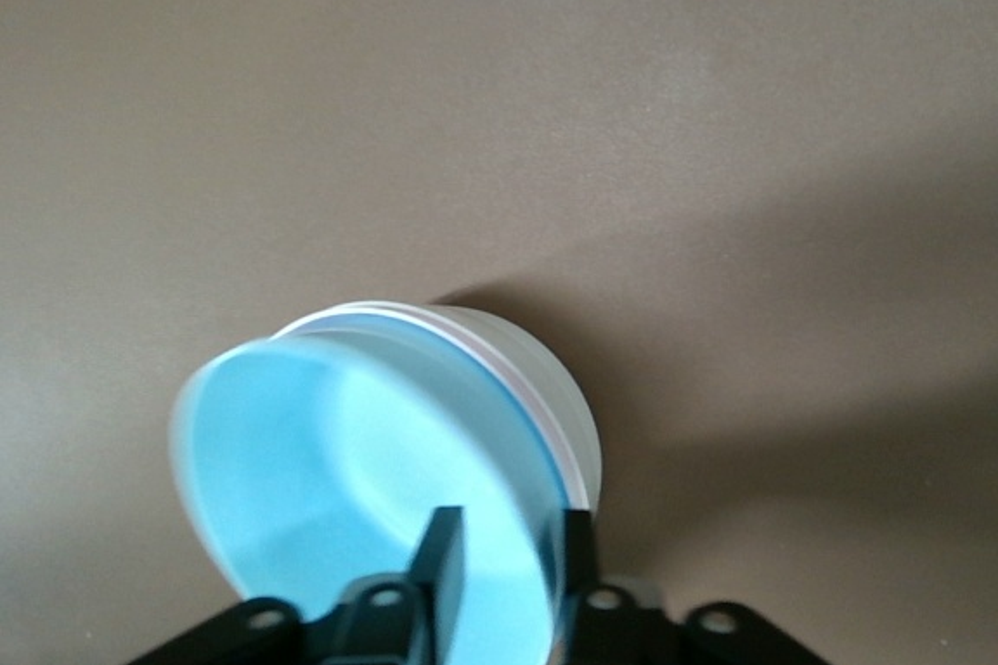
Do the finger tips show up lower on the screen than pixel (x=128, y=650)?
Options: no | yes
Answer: no
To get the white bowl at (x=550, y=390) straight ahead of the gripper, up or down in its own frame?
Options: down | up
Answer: up
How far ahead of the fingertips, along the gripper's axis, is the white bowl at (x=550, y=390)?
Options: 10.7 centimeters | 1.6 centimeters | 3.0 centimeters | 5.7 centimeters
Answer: 3.0 centimeters
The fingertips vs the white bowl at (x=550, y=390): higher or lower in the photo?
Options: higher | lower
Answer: lower
